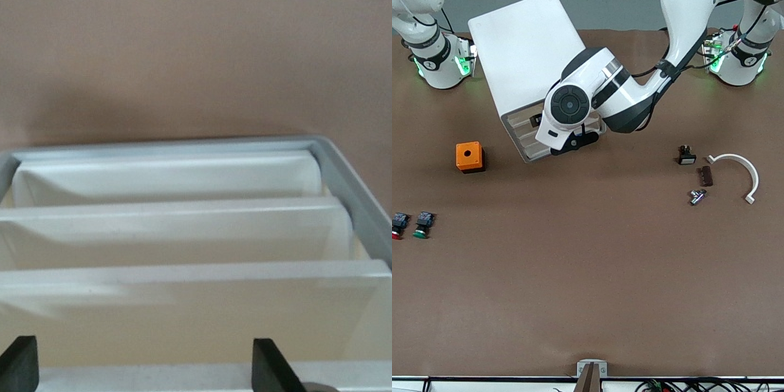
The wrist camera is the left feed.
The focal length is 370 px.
Operator: Is the top drawer at pixel (x=176, y=378) sitting left or right of the fingertips?
(A) right
(B) left
Robot: (A)
Operator: Gripper-frame vertical error to the top drawer at pixel (x=176, y=378) in centimeters?
Robot: down: 0.6 cm
